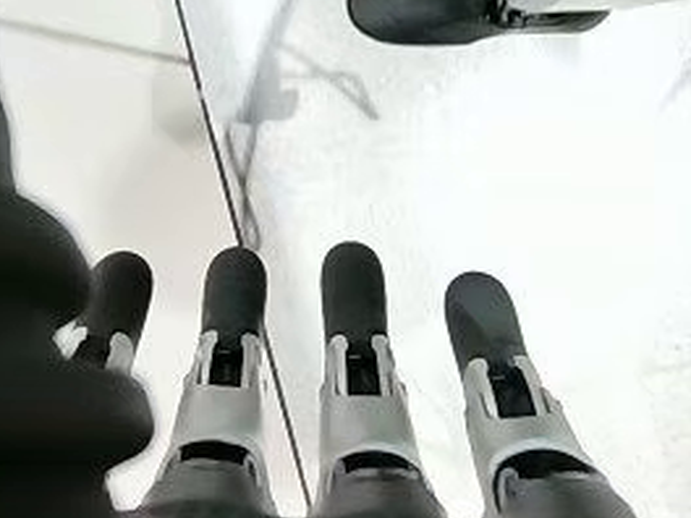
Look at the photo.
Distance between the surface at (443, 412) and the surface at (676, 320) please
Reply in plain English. About 17.6 cm apart.
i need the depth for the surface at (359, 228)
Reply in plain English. That's 61.4 cm.
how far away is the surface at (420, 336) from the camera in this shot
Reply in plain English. It's 62.6 cm away.
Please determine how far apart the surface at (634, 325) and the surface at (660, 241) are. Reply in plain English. Straight line: 6.2 cm.
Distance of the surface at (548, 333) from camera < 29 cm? no
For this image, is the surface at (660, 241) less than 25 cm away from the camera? no
